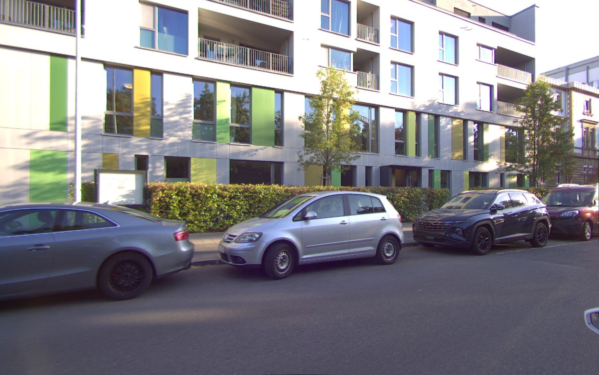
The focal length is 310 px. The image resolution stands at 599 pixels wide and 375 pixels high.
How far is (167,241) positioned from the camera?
187 inches

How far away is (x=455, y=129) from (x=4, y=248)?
2466cm

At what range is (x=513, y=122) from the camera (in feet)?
84.3

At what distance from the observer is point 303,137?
15245 mm

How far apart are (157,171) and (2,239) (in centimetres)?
1057

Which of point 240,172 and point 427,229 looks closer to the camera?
point 427,229

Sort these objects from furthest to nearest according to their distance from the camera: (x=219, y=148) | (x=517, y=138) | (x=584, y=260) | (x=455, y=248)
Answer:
(x=517, y=138)
(x=219, y=148)
(x=455, y=248)
(x=584, y=260)

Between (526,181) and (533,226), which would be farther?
(526,181)

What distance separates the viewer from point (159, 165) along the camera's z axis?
1404cm

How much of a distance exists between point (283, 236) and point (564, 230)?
10256 millimetres

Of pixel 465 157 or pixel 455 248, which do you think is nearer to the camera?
pixel 455 248

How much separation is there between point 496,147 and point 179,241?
27082 mm

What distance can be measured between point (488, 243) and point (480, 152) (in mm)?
17643

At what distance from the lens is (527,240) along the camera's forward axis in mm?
9009

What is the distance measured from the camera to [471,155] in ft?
77.0

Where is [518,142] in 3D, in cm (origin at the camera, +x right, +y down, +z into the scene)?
(1634, -341, 2312)

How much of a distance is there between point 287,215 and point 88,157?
445 inches

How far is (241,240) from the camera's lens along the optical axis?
5462mm

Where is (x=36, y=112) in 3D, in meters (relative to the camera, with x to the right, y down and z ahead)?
(-10.45, -2.91, 12.11)

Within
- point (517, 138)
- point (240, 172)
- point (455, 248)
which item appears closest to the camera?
point (455, 248)

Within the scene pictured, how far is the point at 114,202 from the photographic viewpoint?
9893 mm

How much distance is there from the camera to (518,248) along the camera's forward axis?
8333 millimetres

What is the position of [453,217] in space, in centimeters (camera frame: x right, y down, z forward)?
(386, 67, 780)
